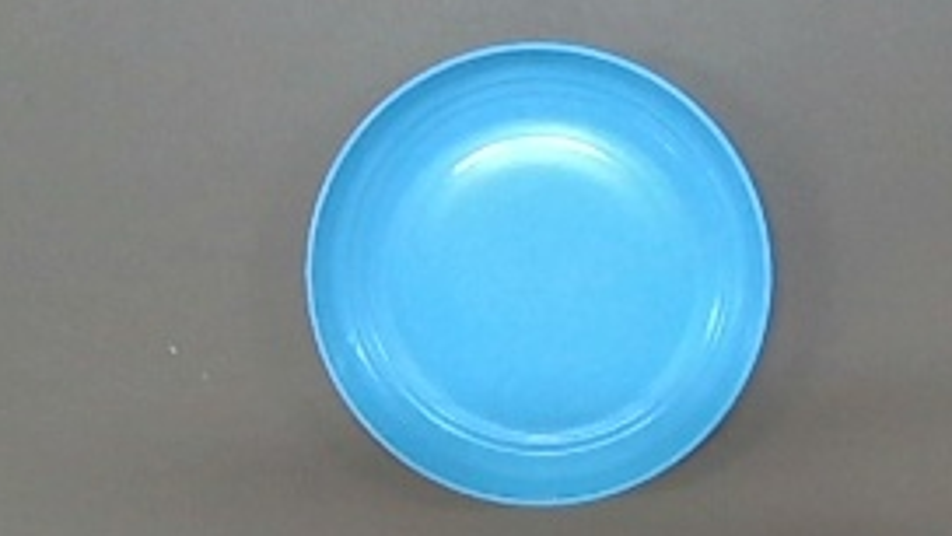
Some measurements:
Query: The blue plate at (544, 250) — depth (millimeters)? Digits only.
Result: 593
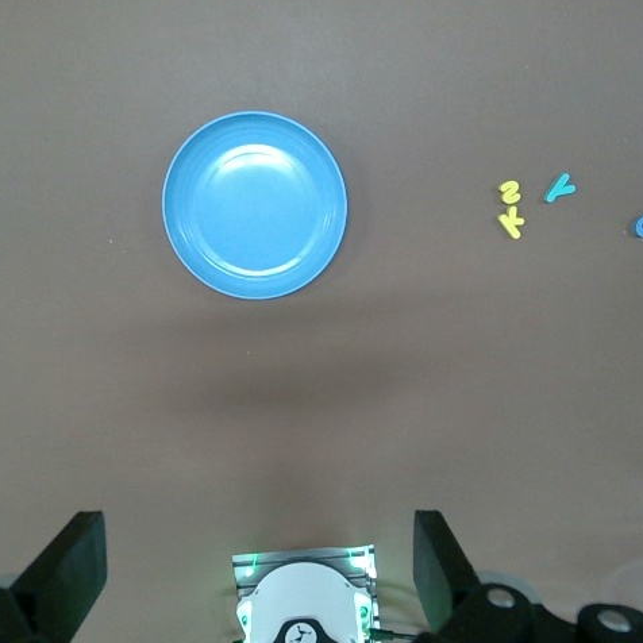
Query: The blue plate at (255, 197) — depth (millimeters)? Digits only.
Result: 576
